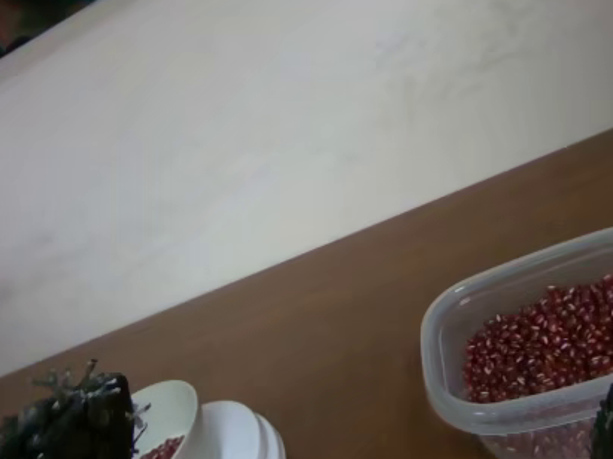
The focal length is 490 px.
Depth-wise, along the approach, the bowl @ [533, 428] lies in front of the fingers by 8.8 centimeters.
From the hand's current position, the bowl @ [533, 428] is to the right.
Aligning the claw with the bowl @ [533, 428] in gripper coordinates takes 7.2 centimeters to the right and 10.3 centimeters down.
